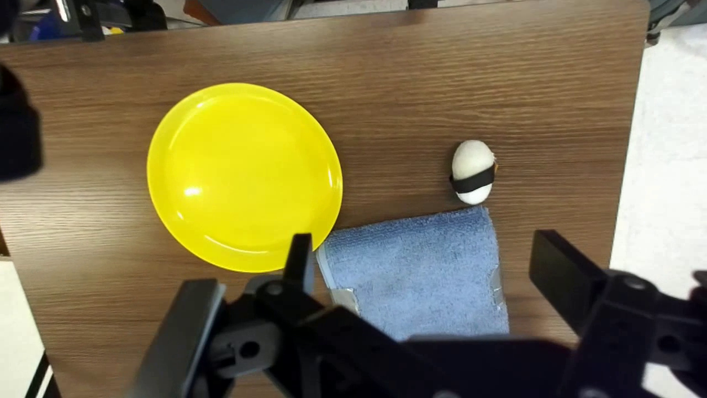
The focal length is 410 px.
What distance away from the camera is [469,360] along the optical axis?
90 mm

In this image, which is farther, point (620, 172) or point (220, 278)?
point (220, 278)

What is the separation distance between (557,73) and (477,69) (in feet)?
0.229

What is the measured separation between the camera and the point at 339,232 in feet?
1.332

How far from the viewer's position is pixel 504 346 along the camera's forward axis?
0.097m

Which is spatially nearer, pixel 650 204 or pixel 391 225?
pixel 391 225

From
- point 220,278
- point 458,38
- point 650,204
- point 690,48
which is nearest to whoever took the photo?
point 458,38

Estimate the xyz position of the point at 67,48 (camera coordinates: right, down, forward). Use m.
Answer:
(-0.270, -0.143, 0.380)

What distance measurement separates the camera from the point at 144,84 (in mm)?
386

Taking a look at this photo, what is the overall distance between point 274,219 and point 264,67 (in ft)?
0.485

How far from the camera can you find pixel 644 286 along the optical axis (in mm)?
118

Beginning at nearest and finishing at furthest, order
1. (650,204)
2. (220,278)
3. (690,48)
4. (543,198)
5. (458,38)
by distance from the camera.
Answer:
(458,38) → (543,198) → (220,278) → (690,48) → (650,204)

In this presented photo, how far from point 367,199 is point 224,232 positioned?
5.93 inches

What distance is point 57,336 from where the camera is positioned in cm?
48.0

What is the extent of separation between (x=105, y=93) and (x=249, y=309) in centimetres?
37.4

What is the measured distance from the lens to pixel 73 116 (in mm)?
400

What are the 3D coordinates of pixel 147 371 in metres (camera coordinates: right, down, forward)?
(-0.044, 0.036, 0.085)

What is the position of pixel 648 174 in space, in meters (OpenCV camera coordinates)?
(0.809, -0.073, 1.122)

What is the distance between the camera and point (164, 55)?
1.234 ft

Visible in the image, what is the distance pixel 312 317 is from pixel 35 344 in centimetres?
172.3

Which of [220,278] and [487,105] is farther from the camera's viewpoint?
[220,278]

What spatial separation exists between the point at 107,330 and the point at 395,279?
0.342 m

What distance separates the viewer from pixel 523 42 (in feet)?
1.153
